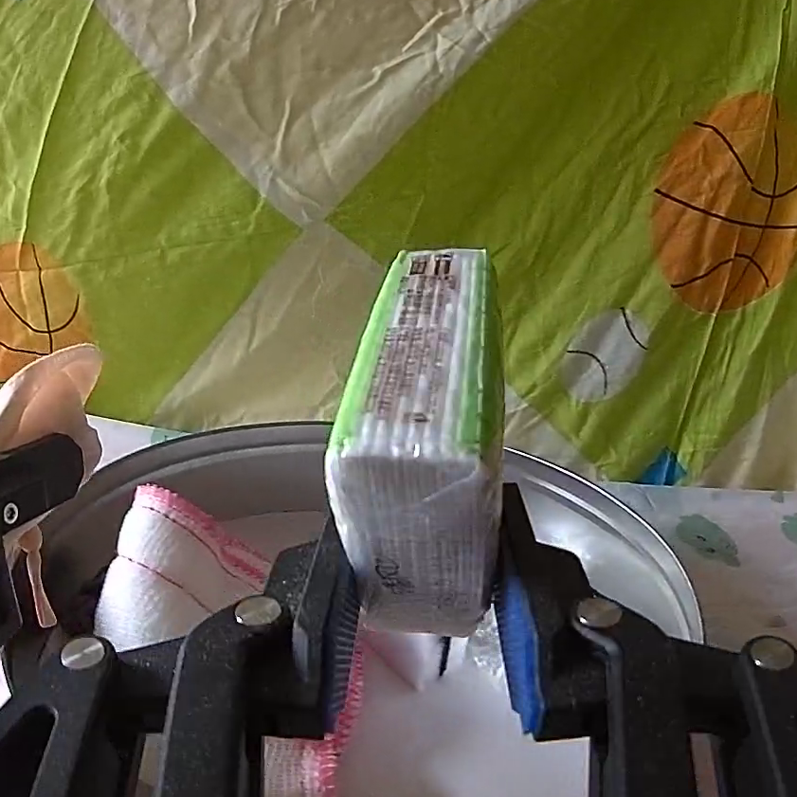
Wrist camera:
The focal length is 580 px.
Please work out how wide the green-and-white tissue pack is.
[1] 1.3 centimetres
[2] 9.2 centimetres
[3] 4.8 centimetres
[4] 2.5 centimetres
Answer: [4] 2.5 centimetres
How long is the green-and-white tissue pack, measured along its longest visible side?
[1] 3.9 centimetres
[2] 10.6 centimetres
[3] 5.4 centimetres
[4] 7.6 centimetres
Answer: [4] 7.6 centimetres
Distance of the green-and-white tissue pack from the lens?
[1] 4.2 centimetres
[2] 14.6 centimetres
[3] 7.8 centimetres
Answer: [3] 7.8 centimetres
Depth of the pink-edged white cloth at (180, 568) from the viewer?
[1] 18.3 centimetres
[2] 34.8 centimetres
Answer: [1] 18.3 centimetres
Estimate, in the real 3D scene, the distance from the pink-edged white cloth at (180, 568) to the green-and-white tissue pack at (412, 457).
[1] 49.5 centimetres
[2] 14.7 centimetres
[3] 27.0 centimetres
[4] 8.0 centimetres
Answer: [2] 14.7 centimetres
